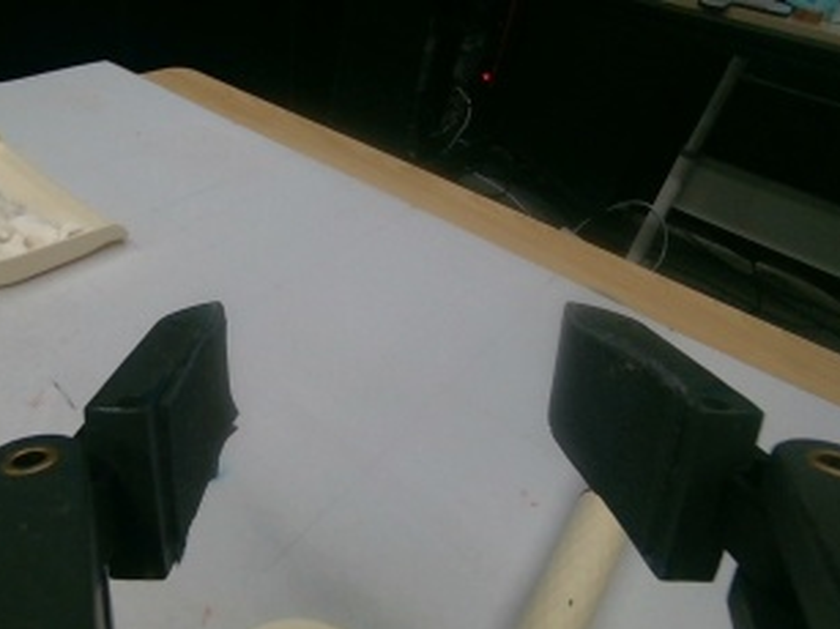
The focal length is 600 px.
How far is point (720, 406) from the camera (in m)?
0.070
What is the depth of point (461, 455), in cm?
28.2
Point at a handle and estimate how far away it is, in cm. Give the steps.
Location: (573, 586)
Edge pixels: (546, 572), (600, 598)
Apparent size = sqrt((600 - 546)^2 + (598 - 572)^2) = 60 px
Real size: about 2.2 cm
Distance from the camera = focal length * real size / apparent size = 600 * 2.2 / 60 = 22.0 cm
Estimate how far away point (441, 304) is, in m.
0.369
